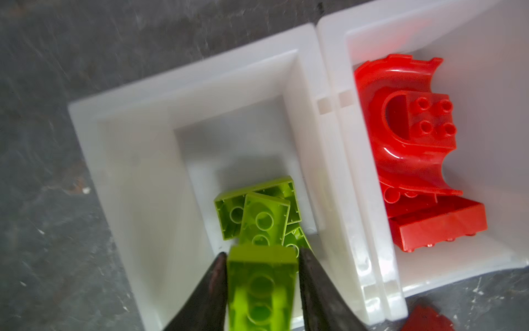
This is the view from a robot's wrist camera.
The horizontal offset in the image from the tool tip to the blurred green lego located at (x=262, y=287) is 0.1 cm left.
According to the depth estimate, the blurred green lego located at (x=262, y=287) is 8.1 cm from the camera.
